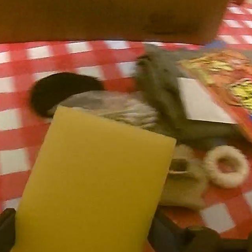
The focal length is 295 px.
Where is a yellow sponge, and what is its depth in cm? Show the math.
Position in the image: (95, 200)
Edges: (22, 196), (147, 235)
Apparent size = √((147 - 22)² + (235 - 196)²) = 131 px
Real size ≈ 6.6 cm
Distance = focal length × real size / apparent size = 295 × 6.6 / 131 = 14.9 cm
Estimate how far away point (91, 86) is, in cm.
33.4
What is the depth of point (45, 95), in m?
0.320
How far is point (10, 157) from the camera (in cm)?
27.2
